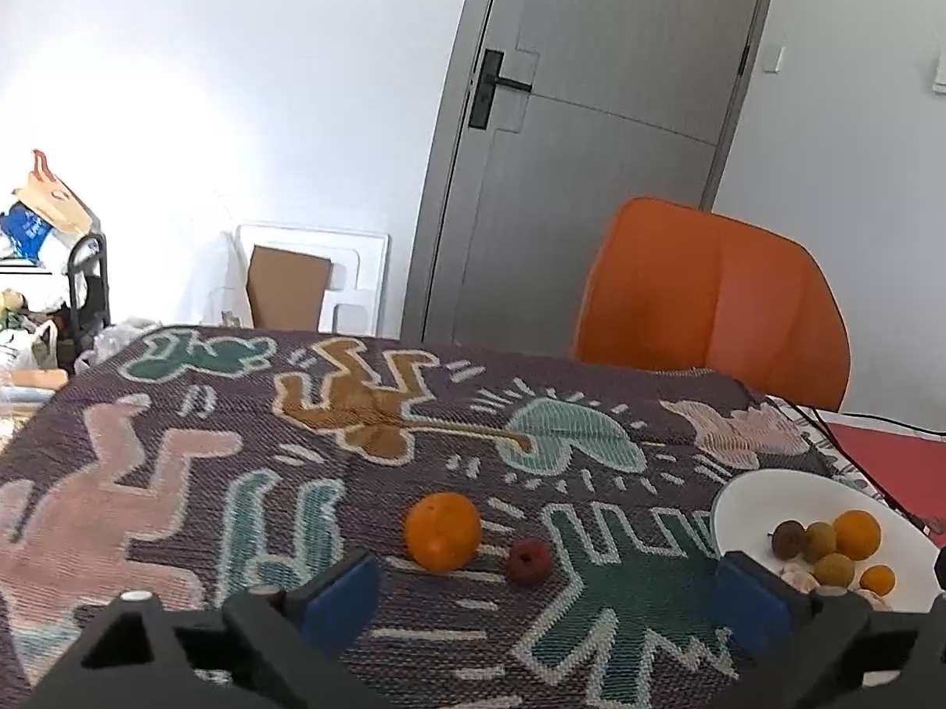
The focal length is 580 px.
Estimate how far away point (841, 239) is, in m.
1.194
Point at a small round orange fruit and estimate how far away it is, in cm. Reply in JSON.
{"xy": [440, 527], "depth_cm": 28.7}
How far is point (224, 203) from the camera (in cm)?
140.6
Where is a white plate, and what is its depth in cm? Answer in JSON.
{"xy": [758, 499], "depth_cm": 38.1}
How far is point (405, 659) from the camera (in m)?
0.244
